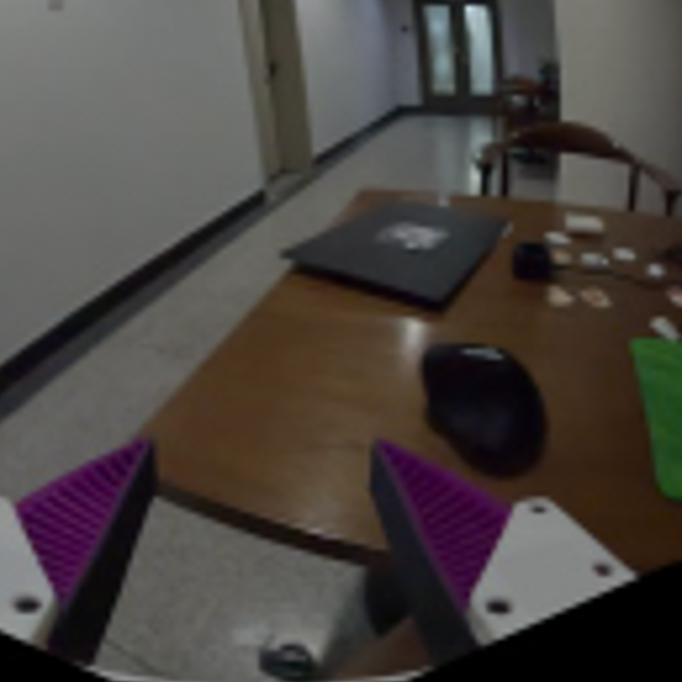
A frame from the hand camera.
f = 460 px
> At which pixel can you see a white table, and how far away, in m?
I can't see the white table here.
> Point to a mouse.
(483, 399)
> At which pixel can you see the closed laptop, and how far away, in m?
(393, 245), 0.61 m
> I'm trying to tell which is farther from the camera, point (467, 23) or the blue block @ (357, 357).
There isn't a blue block in this view.
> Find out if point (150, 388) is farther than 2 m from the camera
no
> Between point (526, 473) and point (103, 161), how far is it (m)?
1.95 m
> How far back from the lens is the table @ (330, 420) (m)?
0.36 m
